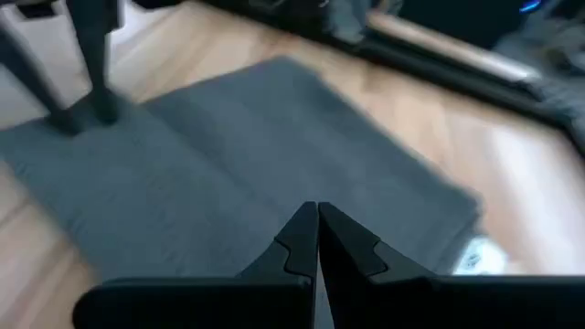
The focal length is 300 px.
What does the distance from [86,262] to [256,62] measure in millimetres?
230

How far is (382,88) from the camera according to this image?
0.345 m

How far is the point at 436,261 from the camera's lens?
206mm

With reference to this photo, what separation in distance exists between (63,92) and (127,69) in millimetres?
51

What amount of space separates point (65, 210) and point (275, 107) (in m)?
0.169

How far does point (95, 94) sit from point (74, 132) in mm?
28

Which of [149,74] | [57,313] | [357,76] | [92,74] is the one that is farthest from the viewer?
[357,76]

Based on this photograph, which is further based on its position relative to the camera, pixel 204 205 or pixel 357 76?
pixel 357 76

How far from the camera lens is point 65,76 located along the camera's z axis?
22.0 cm

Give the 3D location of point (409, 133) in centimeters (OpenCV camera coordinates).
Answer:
(11.6, -3.2, 29.8)

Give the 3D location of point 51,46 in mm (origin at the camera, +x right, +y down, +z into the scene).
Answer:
(-195, -96, 237)

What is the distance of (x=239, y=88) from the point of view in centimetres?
26.8

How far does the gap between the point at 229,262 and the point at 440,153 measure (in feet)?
0.754

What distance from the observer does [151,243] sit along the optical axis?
6.31 inches

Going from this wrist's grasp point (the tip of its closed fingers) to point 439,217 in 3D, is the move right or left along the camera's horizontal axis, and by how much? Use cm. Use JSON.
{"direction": "right", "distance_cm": 10.5}

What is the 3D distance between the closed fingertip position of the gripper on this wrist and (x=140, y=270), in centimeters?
10.4

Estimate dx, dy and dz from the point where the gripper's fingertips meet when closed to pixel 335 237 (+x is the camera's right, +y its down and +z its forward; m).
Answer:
(0.001, 0.000, -0.032)

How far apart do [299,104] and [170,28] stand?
15.7 centimetres

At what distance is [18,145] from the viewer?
174 mm

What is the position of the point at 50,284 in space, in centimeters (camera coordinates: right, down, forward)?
(-11.3, 5.5, 13.6)

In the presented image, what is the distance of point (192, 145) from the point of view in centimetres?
21.1

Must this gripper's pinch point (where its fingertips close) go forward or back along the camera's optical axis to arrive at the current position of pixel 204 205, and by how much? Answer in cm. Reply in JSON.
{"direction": "forward", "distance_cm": 7.4}

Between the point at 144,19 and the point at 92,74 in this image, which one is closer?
the point at 92,74

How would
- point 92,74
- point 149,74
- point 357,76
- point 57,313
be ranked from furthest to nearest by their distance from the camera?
1. point 357,76
2. point 149,74
3. point 92,74
4. point 57,313

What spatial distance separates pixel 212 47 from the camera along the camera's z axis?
301mm

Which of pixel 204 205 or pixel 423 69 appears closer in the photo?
pixel 204 205

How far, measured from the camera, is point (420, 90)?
1.208ft
